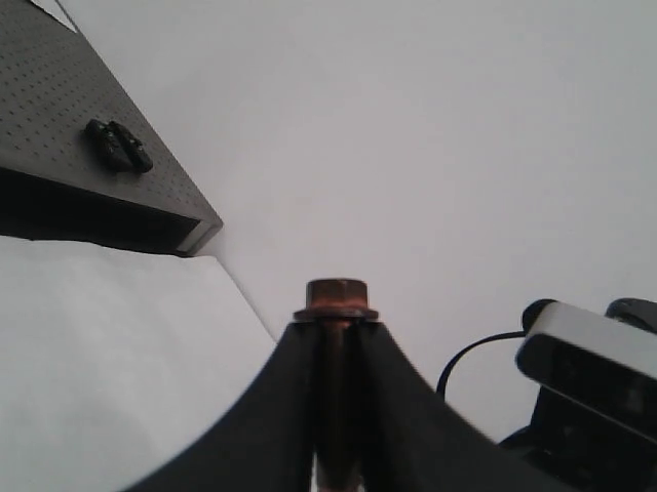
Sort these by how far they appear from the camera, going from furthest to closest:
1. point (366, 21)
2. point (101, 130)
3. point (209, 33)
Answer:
1. point (209, 33)
2. point (366, 21)
3. point (101, 130)

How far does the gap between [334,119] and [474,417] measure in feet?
1.59

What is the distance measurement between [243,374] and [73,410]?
27.0cm

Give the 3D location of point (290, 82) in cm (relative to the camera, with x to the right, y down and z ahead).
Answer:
(-6.6, -23.8, 85.3)

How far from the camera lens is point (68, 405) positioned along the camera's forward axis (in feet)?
1.42

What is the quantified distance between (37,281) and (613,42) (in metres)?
0.74

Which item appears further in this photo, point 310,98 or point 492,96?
point 310,98

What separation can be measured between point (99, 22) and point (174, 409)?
859mm

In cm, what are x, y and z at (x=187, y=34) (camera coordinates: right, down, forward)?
(-26.5, -35.5, 95.3)

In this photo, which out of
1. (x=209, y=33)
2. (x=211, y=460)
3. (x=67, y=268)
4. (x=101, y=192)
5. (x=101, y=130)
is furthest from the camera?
(x=209, y=33)

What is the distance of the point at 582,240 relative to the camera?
26.15 inches

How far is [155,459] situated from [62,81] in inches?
23.52

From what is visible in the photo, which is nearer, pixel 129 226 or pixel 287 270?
pixel 129 226

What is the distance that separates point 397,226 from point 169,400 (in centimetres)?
39.6

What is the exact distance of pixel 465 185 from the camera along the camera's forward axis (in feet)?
2.38

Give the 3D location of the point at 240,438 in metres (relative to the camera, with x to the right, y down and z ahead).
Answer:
(-0.012, 0.030, 0.071)

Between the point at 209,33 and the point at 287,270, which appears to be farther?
the point at 209,33

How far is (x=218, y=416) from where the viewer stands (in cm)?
57.5

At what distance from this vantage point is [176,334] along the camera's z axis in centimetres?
62.6

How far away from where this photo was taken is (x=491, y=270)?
70.4cm

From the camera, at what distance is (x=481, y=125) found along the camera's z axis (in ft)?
2.37

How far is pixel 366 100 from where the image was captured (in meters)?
0.79

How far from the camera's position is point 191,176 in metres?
0.92
